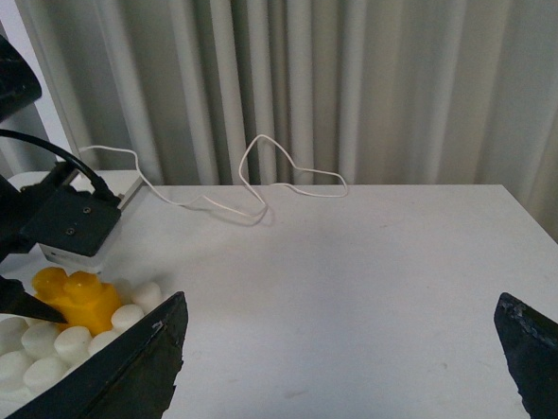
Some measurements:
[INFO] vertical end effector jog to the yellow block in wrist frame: 14.3 cm down
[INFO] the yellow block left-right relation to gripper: left
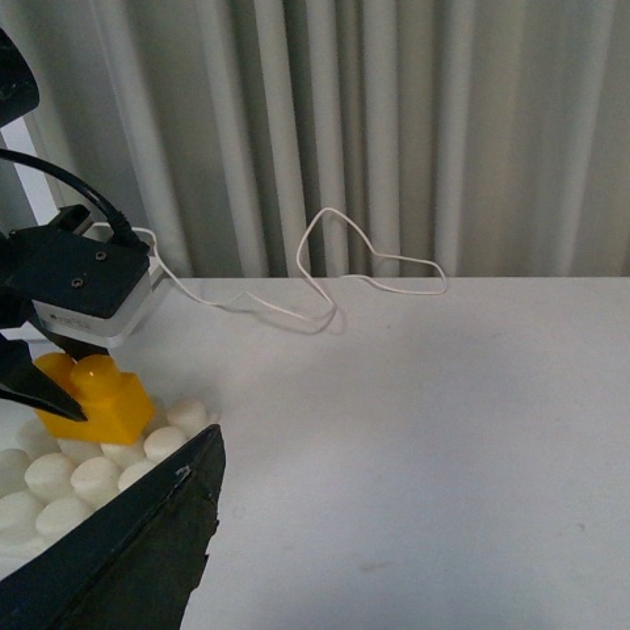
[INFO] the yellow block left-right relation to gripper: left
